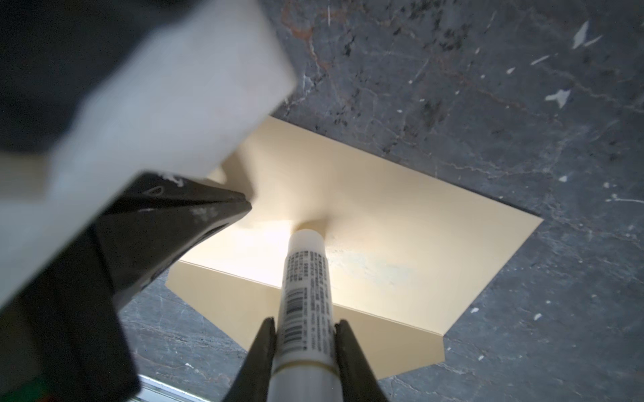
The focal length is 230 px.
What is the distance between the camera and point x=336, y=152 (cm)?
approx. 12.8cm
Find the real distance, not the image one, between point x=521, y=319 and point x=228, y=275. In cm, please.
approx. 23.0cm
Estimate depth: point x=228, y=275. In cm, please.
approx. 16.7cm
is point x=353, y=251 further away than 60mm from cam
yes
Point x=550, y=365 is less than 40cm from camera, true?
yes
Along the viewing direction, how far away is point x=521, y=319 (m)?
approx. 0.178m
